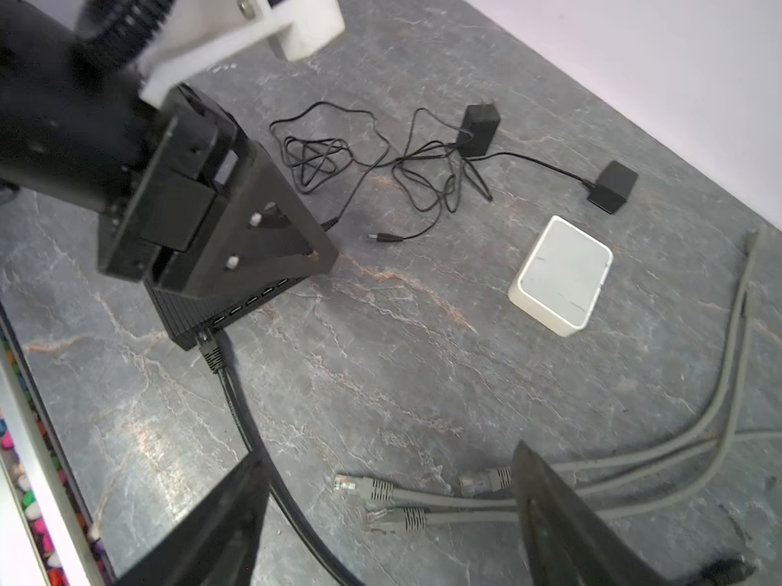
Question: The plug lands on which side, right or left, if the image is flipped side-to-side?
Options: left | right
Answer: right

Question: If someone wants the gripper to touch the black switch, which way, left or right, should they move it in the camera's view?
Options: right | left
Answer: left

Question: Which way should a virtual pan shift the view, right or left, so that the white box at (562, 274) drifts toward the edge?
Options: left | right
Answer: left

